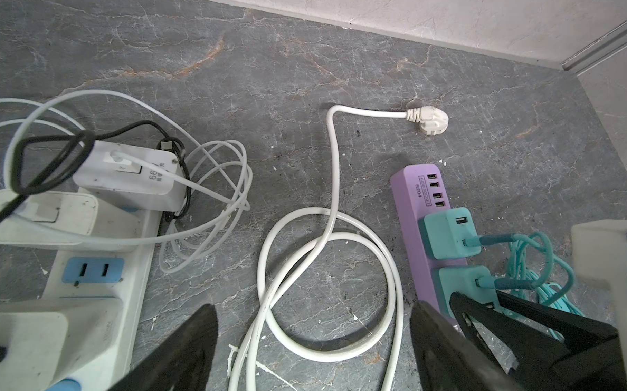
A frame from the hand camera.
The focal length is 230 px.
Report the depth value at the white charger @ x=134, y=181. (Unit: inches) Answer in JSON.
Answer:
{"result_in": 5.6}
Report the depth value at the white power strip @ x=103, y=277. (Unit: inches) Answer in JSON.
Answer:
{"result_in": 6.6}
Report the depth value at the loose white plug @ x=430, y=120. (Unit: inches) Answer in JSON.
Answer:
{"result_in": 11.7}
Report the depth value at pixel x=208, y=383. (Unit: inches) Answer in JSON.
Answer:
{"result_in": 7.5}
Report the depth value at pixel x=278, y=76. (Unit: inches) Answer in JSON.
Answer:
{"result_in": 11.4}
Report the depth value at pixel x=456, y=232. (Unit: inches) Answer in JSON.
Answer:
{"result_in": 8.2}
